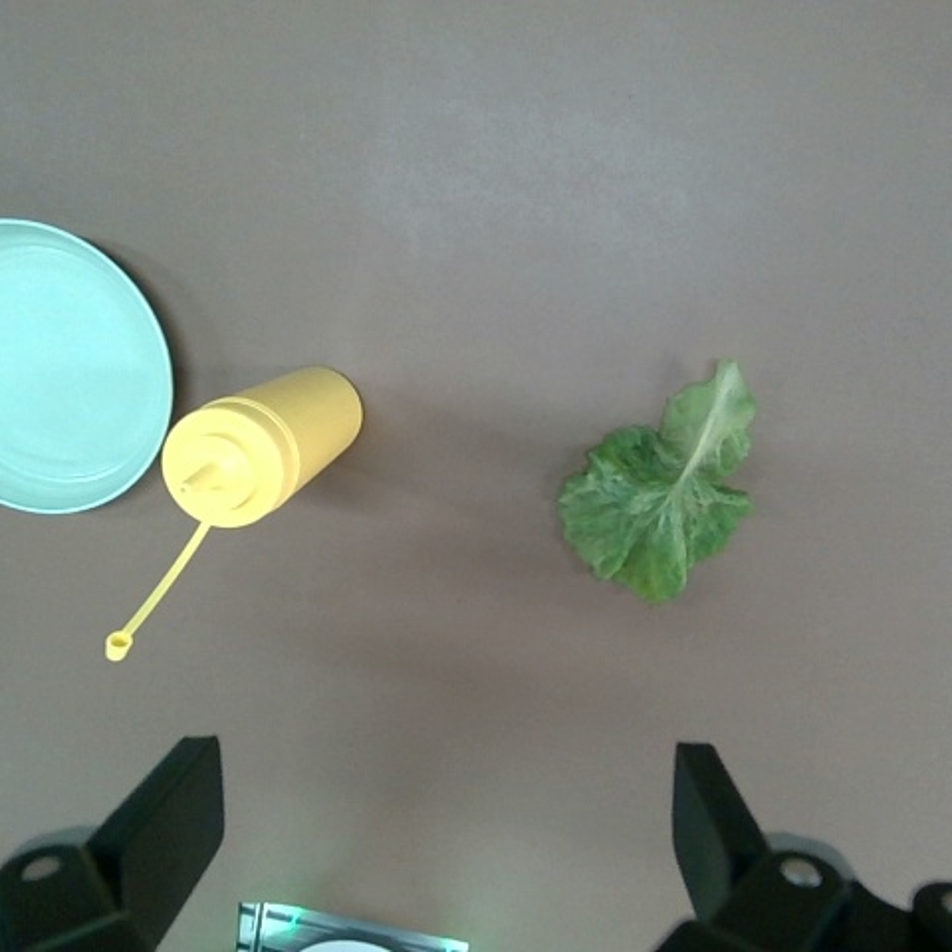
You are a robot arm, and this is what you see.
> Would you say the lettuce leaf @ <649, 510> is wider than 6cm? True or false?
True
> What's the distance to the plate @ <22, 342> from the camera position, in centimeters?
Approx. 53.0cm
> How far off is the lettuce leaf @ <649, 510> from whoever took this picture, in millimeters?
Approx. 522mm
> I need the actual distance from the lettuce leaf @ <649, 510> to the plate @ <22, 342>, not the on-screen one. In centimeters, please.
Approx. 45.0cm
